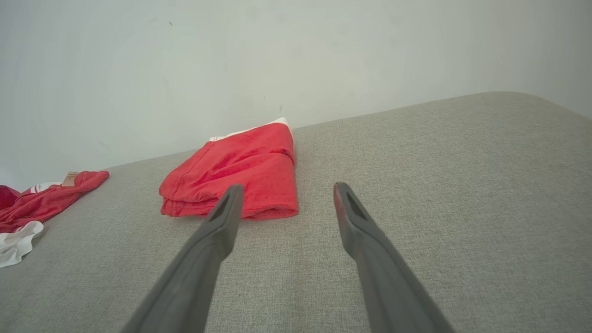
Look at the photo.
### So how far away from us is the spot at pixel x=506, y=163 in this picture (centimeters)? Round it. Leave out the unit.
23

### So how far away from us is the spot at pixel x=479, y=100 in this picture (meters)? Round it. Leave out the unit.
0.37

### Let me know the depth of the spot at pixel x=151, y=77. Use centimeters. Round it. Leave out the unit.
55

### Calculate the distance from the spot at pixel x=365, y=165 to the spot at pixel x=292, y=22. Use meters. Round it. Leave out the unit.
0.38

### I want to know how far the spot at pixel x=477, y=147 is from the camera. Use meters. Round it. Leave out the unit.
0.26

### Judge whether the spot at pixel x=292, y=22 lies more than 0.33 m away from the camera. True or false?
true

